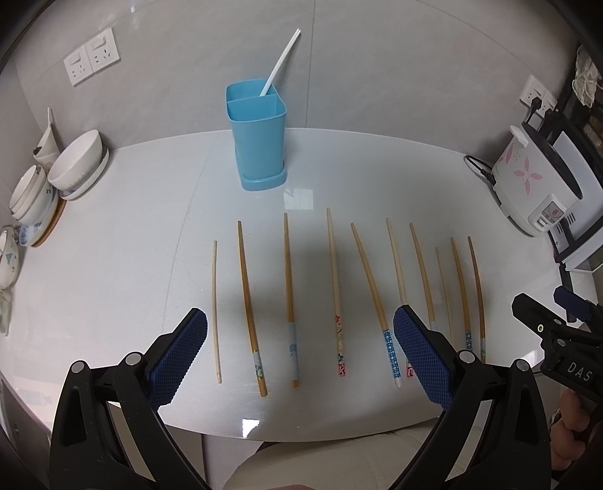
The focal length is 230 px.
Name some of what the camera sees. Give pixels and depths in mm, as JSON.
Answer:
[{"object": "white straw", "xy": [281, 60], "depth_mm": 295}, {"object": "blue utensil holder", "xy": [258, 145], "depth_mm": 294}, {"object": "table", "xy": [113, 271], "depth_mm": 290}]

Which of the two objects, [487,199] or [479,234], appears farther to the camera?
[487,199]

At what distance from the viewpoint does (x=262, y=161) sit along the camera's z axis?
325 millimetres

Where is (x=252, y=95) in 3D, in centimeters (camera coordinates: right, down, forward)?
(-8.4, -27.7, 35.1)

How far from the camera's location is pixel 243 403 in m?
0.222

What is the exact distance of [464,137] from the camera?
42.9 centimetres

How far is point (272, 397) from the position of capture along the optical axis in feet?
0.749

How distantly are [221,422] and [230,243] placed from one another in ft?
0.800

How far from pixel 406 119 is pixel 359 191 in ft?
0.777

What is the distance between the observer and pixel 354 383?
0.239m

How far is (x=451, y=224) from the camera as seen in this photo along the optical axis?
1.181 feet

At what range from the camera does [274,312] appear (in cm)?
27.9

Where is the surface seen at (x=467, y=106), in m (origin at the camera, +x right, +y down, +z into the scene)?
(0.387, -0.325, 0.351)

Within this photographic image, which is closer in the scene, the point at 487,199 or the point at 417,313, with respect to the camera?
the point at 417,313

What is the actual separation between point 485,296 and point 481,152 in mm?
432

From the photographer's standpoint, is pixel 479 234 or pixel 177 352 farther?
pixel 479 234

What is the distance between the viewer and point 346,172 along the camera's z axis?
40.3cm

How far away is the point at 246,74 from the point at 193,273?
371 mm
